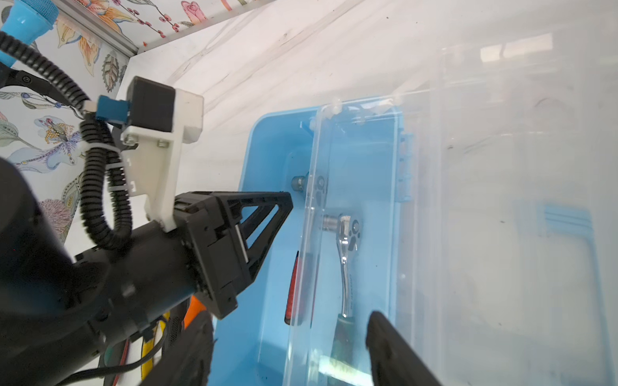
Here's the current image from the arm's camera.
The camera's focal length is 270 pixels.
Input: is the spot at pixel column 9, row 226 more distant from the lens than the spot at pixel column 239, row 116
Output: No.
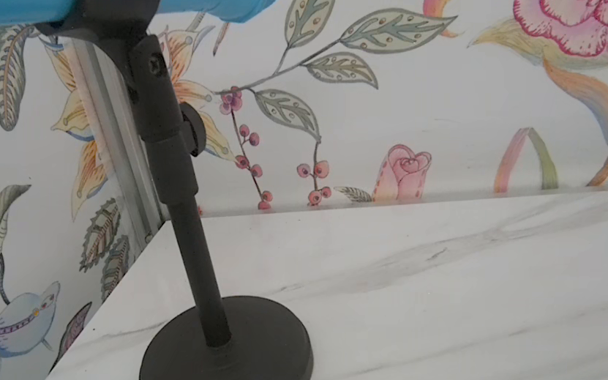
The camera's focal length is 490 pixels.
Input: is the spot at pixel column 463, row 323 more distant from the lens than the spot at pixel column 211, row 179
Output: No.
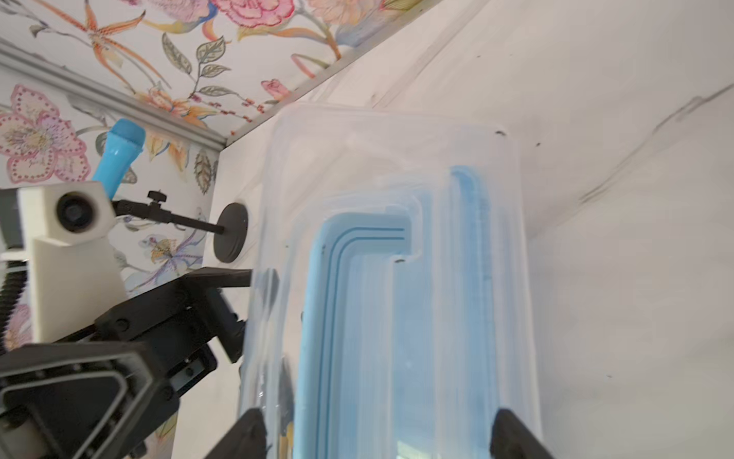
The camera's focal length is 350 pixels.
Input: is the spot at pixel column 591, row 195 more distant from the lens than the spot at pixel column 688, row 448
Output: Yes.
